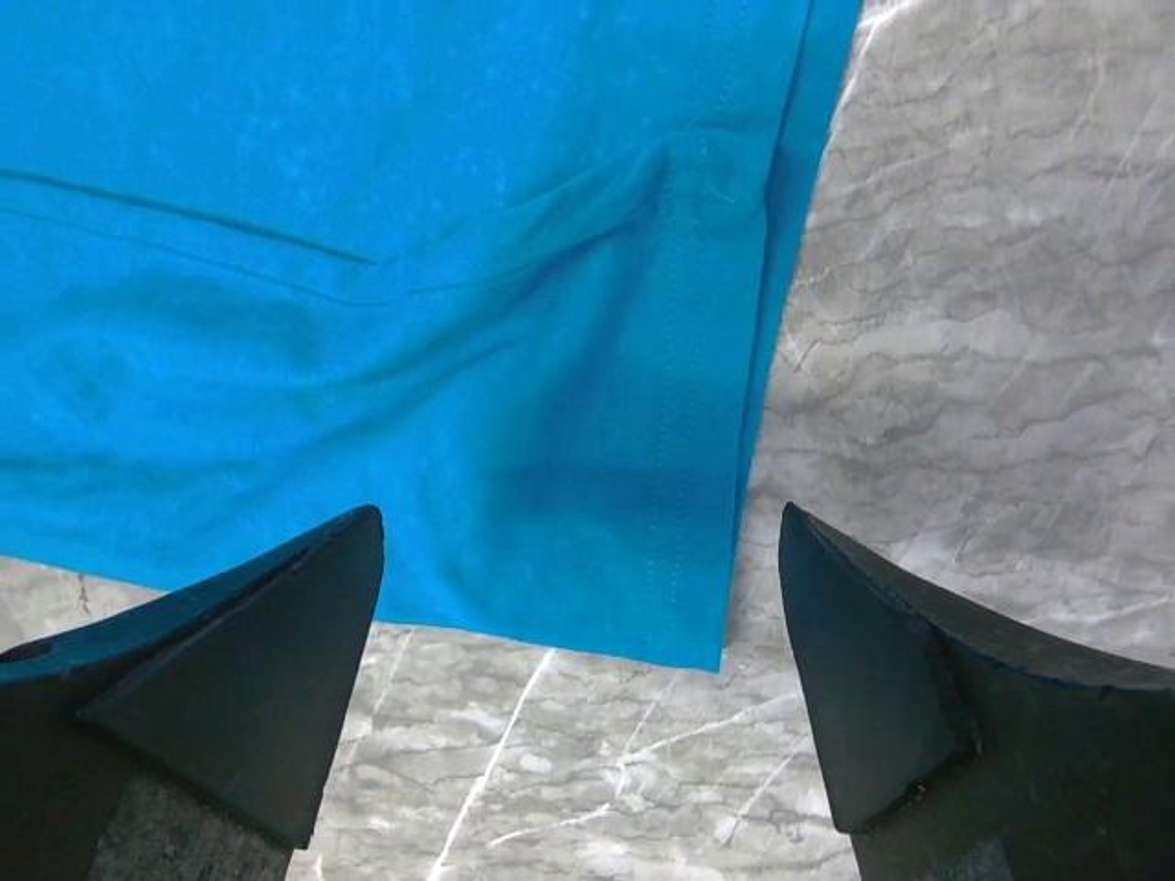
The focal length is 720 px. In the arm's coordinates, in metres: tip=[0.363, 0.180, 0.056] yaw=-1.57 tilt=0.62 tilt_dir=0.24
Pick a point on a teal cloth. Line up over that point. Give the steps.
Teal cloth: at (447, 265)
Going straight down, the gripper lands at: (607, 468)
Error right in the picture ≈ -0.032 m
Error up in the picture ≈ 0.051 m
Picture right, in the arm's axes = (cos(yaw), sin(yaw)) = (cos(-1.57), sin(-1.57)) = (0.001, -1.000)
Picture up, in the arm's axes = (-sin(yaw), cos(yaw)) = (1.000, 0.001)
Move = error right * picture right + error up * picture up = -0.032 * (0.001, -1.000) + 0.051 * (1.000, 0.001) = (0.051, 0.032) m
Goal = tip + move = (0.363, 0.180) + (0.051, 0.032) = (0.414, 0.212) m
Distance to move = sqrt(0.051^2 + 0.032^2) = 0.060 m
Lined up already (within 0.02 m)? 0.060 >= 0.02, so no
